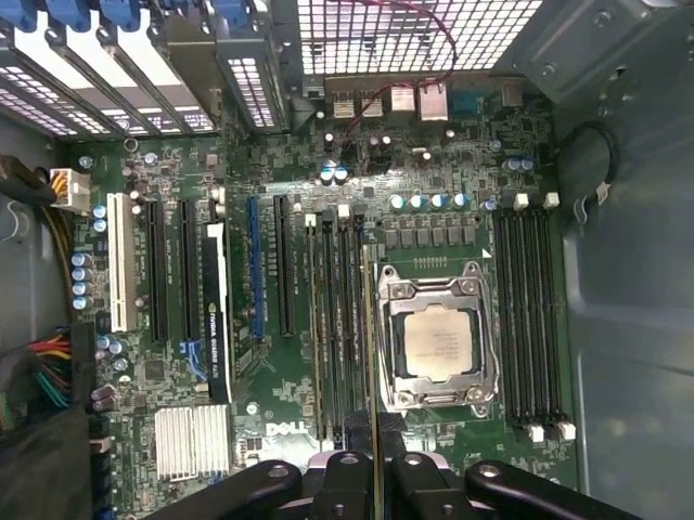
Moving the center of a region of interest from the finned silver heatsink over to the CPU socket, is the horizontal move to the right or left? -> right
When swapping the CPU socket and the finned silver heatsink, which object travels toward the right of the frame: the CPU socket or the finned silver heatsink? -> the finned silver heatsink
